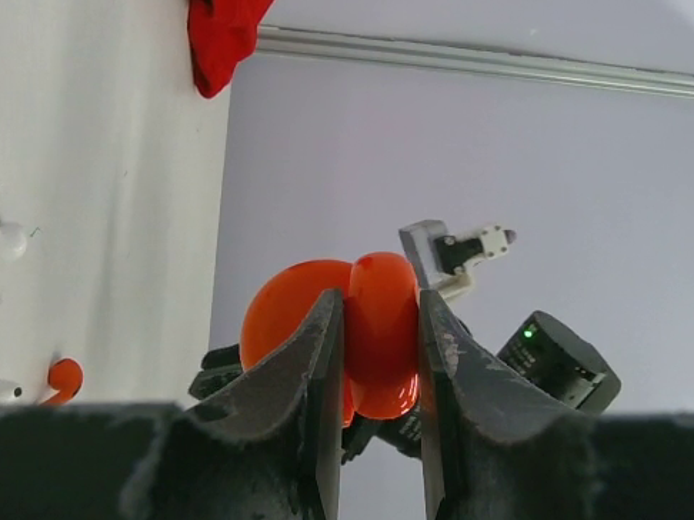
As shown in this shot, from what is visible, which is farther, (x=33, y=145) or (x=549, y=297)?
(x=549, y=297)

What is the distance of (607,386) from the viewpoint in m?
0.328

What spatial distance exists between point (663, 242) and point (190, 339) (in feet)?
2.438

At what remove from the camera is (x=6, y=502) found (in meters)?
0.033

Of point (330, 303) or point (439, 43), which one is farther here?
point (439, 43)

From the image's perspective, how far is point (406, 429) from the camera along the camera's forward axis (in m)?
0.338

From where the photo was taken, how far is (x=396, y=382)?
14.0cm

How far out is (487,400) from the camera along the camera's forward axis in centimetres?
7.9

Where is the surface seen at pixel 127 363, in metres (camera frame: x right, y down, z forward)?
(-0.157, 0.074, 0.417)

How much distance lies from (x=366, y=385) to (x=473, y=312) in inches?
28.84

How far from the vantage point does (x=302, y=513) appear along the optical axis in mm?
75

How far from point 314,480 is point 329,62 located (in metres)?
0.848

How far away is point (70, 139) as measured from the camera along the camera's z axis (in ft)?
0.958

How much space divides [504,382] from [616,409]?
88.5 cm

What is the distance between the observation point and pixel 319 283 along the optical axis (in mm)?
165

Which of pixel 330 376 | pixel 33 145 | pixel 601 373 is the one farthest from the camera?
pixel 601 373

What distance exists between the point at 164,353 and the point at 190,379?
133mm

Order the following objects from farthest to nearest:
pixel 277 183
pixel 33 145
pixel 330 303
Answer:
pixel 277 183, pixel 33 145, pixel 330 303

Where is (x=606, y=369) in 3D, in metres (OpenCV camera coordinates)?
(0.155, 0.065, 0.325)

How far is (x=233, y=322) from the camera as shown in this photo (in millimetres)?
820

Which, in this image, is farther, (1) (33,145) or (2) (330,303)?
(1) (33,145)

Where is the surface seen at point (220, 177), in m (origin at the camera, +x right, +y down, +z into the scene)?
(-0.167, -0.110, 0.750)

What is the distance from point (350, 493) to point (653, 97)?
0.799 m
